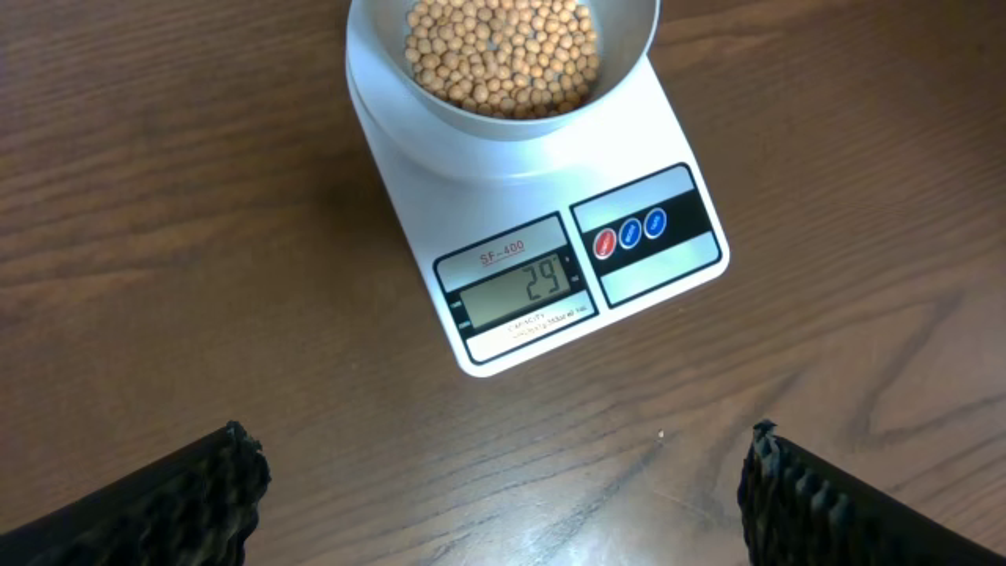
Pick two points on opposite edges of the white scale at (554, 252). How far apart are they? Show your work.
Actual size ≈ 15.0 cm
Edge pixels: (393, 201), (662, 91)
Size in the image = √((662 − 393)² + (201 − 91)²) = 291 px
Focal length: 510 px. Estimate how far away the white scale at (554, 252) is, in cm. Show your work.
Depth = focal length × actual size / size in the image = 510 × 15.0 / 291 = 26.3 cm
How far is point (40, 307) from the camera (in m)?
0.245
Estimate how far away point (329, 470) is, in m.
0.247
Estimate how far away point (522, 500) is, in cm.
25.4
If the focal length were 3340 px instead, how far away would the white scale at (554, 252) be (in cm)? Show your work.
Depth = focal length × actual size / size in the image = 3340 × 15.0 / 291 = 172.2 cm
